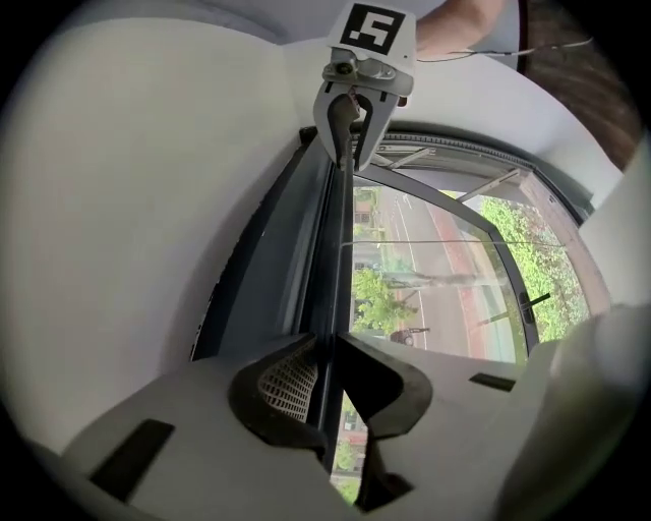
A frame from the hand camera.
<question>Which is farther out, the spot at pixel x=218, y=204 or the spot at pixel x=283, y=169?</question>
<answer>The spot at pixel x=283, y=169.</answer>
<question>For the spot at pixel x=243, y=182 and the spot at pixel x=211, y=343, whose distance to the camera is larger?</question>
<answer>The spot at pixel x=243, y=182.</answer>
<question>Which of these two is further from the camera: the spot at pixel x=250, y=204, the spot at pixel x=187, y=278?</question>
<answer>The spot at pixel x=250, y=204.</answer>
